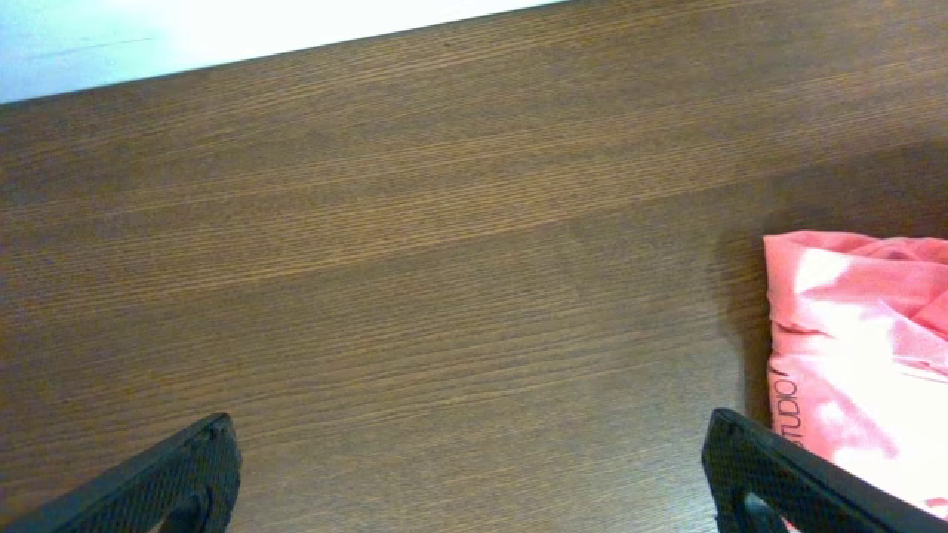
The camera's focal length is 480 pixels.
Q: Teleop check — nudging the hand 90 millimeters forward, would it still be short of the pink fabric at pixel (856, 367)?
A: yes
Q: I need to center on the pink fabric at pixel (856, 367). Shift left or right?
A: right
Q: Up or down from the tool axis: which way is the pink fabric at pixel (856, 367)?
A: down
